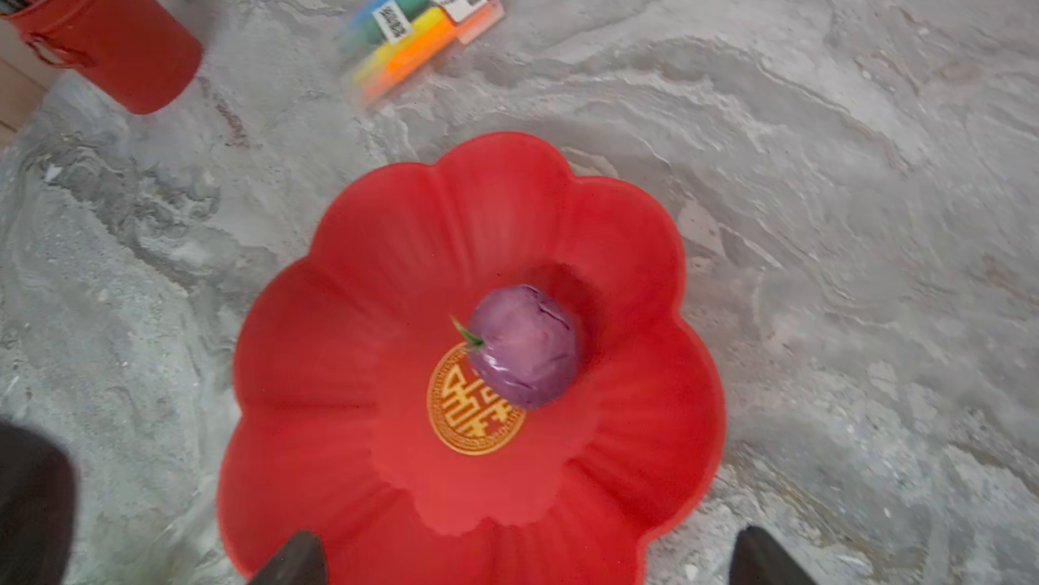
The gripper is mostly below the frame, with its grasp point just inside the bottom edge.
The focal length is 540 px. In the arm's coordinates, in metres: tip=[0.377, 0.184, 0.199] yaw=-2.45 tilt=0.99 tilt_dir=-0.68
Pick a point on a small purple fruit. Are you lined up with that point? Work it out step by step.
Small purple fruit: pixel (525, 350)
Going straight down, the gripper lands at: (636, 565)
Offset right in the image ≈ -0.044 m
Offset up in the image ≈ 0.083 m
Image right, in the arm's axes = (cos(yaw), sin(yaw)) = (cos(-2.45), sin(-2.45)) = (-0.770, -0.638)
Image up, in the arm's axes = (-sin(yaw), cos(yaw)) = (0.638, -0.770)
Move = offset right × image right + offset up × image up = -0.044 × (-0.770, -0.638) + 0.083 × (0.638, -0.770) = (0.087, -0.036) m
Target = tip + move = (0.377, 0.184) + (0.087, -0.036) = (0.464, 0.148) m
Length of the move = √(0.087² + (-0.036)²) = 0.094 m
Lined up (within 0.02 m)? 0.094 ≥ 0.02, so no
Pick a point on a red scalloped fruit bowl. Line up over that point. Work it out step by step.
Red scalloped fruit bowl: pixel (487, 553)
Going straight down, the gripper lands at: (636, 565)
Offset right in the image ≈ -0.076 m
Offset up in the image ≈ 0.005 m
Image right, in the arm's axes = (cos(yaw), sin(yaw)) = (cos(-2.45), sin(-2.45)) = (-0.770, -0.638)
Image up, in the arm's axes = (-sin(yaw), cos(yaw)) = (0.638, -0.770)
Move = offset right × image right + offset up × image up = -0.076 × (-0.770, -0.638) + 0.005 × (0.638, -0.770) = (0.062, 0.045) m
Target = tip + move = (0.377, 0.184) + (0.062, 0.045) = (0.439, 0.229) m
Length of the move = √(0.062² + 0.045²) = 0.077 m
Lined up to begin with (within 0.02 m)? 0.077 ≥ 0.02, so no
